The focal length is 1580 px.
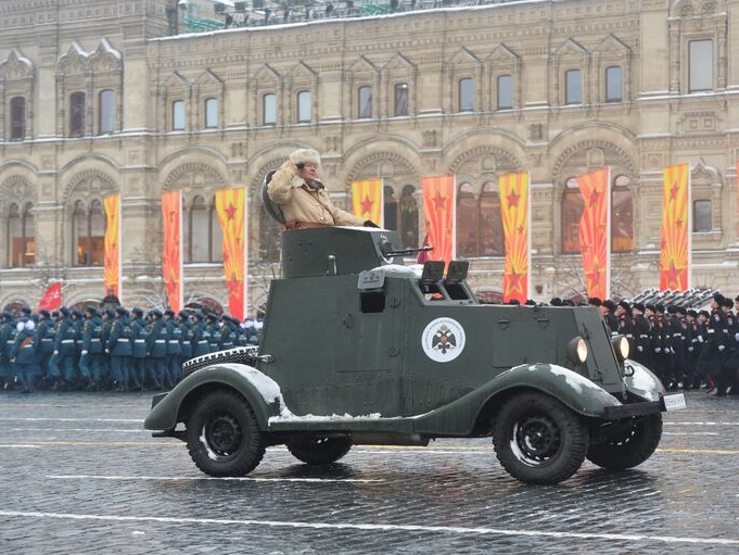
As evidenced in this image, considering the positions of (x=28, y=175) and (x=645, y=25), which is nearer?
(x=645, y=25)

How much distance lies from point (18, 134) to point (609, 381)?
46.1m

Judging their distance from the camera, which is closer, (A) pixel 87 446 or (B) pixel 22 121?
(A) pixel 87 446

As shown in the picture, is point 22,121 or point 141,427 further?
point 22,121

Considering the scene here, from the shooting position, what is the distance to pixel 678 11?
149ft

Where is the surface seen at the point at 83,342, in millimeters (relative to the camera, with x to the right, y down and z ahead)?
(-5618, 1277, 30959)

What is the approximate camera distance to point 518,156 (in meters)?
48.2

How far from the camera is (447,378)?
1275cm

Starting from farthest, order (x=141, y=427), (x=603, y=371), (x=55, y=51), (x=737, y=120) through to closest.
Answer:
1. (x=55, y=51)
2. (x=737, y=120)
3. (x=141, y=427)
4. (x=603, y=371)

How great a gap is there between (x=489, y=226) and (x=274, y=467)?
35610 millimetres

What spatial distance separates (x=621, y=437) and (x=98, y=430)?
821 cm

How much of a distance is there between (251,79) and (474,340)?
4039 centimetres

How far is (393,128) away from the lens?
49995 mm

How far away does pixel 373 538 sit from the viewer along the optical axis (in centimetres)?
983

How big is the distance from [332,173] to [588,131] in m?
8.64

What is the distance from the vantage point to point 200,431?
44.5 ft

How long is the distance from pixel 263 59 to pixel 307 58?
1682 mm

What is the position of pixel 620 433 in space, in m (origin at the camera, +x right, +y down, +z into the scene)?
(2.13, 1.33, 13.37)

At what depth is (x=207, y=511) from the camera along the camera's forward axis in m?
11.3

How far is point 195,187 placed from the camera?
175 feet

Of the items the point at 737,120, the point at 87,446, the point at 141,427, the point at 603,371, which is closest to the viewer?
the point at 603,371

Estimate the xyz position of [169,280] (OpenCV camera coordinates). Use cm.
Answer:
(-538, 9, 4250)

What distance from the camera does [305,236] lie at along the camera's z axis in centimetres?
1356
